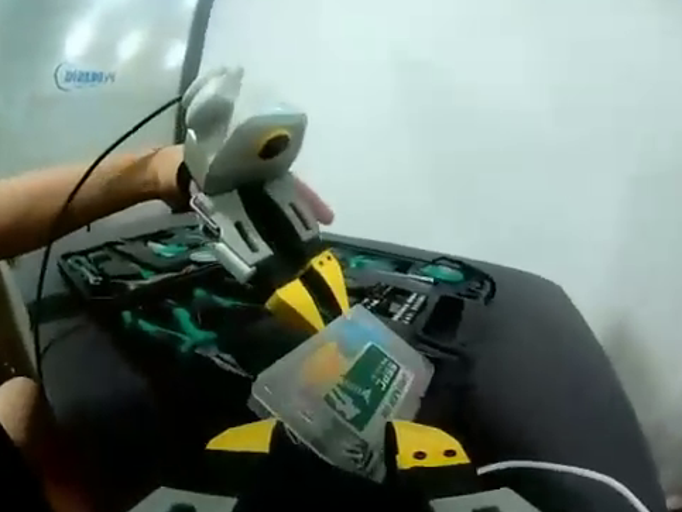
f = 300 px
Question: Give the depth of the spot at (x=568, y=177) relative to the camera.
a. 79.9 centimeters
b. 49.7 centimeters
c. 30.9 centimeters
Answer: b

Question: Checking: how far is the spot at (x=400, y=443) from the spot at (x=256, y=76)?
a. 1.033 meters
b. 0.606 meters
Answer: a

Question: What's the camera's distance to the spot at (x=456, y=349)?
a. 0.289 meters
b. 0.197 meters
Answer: b

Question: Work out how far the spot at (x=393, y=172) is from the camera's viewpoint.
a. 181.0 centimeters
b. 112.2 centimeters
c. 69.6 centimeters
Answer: c

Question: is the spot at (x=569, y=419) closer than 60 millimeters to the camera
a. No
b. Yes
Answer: a

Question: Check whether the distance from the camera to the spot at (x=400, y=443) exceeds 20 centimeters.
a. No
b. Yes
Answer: a

